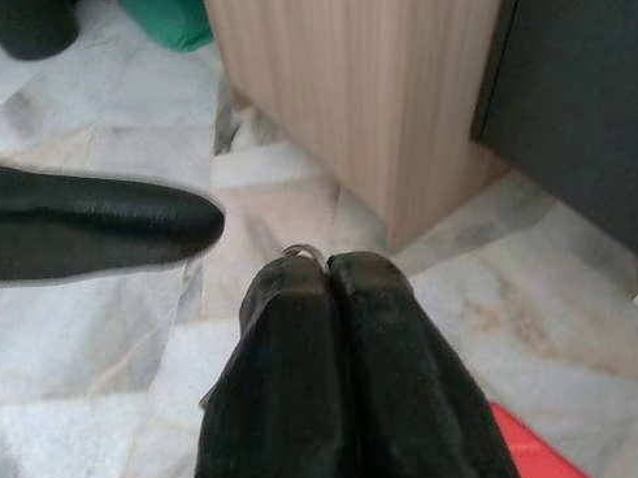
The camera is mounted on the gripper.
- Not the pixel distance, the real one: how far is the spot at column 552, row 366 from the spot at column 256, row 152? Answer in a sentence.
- That's roughly 0.757 metres.
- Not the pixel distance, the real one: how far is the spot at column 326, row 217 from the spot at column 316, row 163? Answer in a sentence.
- That's roughly 0.153 metres.
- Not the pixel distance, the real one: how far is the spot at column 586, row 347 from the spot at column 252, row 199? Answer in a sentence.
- That's roughly 0.705 metres.
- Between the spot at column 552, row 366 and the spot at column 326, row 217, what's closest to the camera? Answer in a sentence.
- I'd say the spot at column 552, row 366.
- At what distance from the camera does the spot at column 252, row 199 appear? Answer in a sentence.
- The spot at column 252, row 199 sits about 1.138 metres away.
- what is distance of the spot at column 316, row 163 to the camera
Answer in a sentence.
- It's 1.176 metres away.
